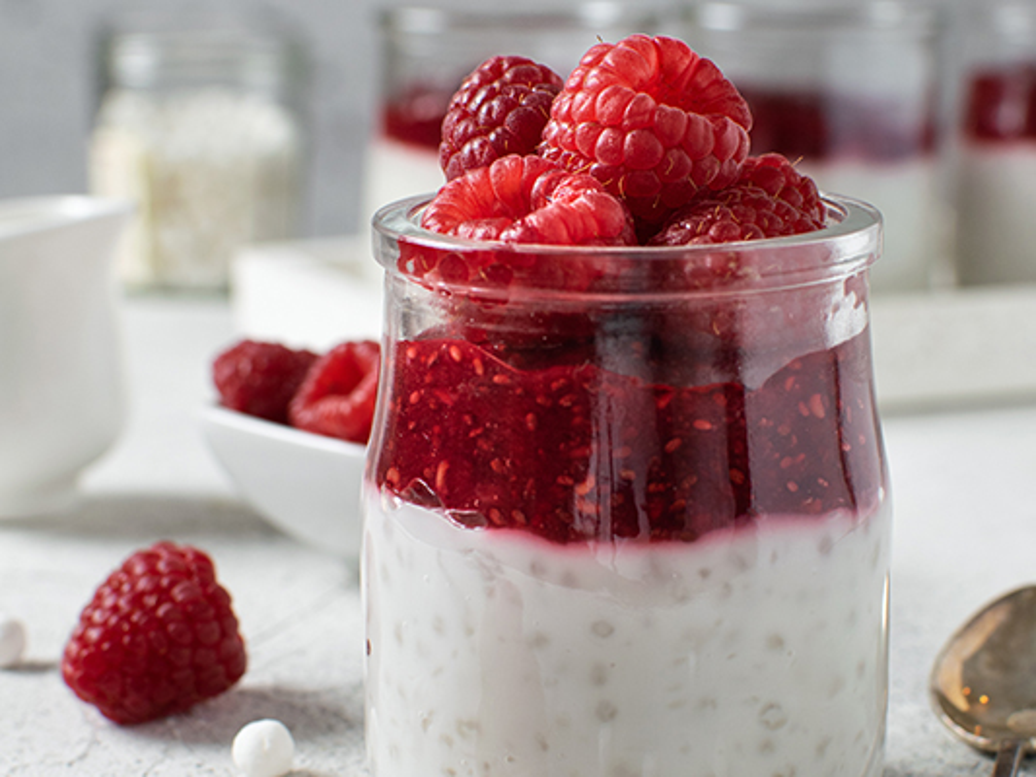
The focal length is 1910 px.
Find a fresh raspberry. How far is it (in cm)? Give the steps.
Position in the image: (529, 206)
Opposite edges: (432, 201), (628, 214)
Size in pixels = √((628 − 432)² + (214 − 201)²) = 196 px
Actual size ≈ 2.5 cm
Distance from the camera = focal length × actual size ÷ size in pixels = 1910 × 2.5 ÷ 196 = 24.4 cm
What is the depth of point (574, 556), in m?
0.239
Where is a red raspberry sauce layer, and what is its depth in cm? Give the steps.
Position in the image: (624, 441)
Opposite edges: (383, 438), (877, 449)
Size in pixels = √((877 − 383)² + (449 − 438)²) = 494 px
Actual size ≈ 6.2 cm
Distance from the camera = focal length × actual size ÷ size in pixels = 1910 × 6.2 ÷ 494 = 24.0 cm
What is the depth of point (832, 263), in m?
0.244
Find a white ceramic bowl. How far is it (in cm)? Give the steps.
Position in the image: (292, 476)
Opposite edges: (203, 410), (360, 529)
Size in pixels = √((360 − 203)² + (529 − 410)²) = 197 px
Actual size ≈ 3.6 cm
Distance from the camera = focal length × actual size ÷ size in pixels = 1910 × 3.6 ÷ 197 = 34.9 cm
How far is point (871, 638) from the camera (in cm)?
26.0
